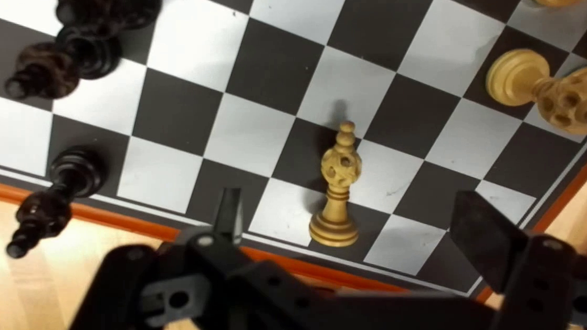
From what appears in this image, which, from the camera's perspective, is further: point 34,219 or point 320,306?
point 34,219

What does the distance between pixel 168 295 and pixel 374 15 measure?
15.1cm

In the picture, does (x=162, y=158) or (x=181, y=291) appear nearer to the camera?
(x=181, y=291)

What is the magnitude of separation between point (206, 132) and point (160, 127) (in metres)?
0.024

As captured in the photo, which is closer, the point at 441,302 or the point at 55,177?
the point at 441,302

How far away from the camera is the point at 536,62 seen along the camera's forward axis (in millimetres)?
188

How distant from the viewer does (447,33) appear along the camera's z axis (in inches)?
7.49

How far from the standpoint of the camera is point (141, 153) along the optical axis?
0.206 meters

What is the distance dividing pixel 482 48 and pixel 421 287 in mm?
162

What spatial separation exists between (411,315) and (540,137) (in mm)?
180

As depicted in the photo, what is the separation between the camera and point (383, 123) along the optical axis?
0.210 meters

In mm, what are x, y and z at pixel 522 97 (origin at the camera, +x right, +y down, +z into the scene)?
(112, -33, 193)

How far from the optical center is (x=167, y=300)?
0.109 m

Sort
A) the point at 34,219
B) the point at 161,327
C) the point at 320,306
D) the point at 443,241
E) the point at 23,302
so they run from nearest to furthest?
the point at 320,306 < the point at 161,327 < the point at 34,219 < the point at 443,241 < the point at 23,302

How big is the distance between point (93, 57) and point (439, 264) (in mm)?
238

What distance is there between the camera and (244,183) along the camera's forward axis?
220mm

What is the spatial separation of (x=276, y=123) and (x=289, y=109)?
0.034 feet

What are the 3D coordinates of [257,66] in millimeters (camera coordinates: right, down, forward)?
(-18, -49, 190)

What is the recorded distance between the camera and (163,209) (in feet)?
0.736

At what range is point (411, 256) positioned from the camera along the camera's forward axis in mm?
257

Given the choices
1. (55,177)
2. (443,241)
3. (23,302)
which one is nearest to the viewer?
(55,177)

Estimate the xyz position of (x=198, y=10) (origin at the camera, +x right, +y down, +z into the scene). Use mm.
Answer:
(-44, -72, 175)

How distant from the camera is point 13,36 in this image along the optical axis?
0.174m
